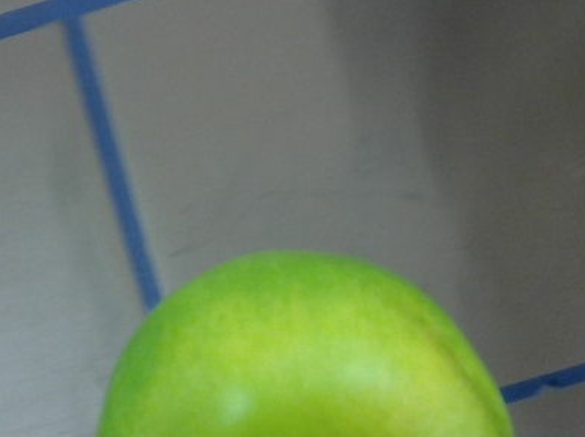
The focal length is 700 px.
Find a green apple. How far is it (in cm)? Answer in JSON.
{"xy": [306, 427], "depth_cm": 12.3}
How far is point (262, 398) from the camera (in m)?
0.124
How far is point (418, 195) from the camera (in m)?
0.330
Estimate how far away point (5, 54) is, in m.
0.300
